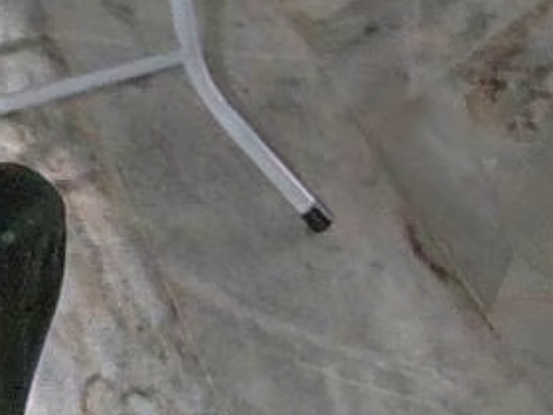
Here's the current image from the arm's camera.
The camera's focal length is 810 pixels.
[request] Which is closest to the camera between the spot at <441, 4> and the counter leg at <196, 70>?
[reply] The counter leg at <196, 70>
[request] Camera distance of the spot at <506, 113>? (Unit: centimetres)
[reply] Approx. 100.7 centimetres
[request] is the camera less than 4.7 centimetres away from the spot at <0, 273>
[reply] No
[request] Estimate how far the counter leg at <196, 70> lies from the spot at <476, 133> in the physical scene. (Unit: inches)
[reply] Approx. 14.5 inches
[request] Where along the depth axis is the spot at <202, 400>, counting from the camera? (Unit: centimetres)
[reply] Approx. 76.1 centimetres
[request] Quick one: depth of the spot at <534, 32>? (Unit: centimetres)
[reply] Approx. 110.1 centimetres
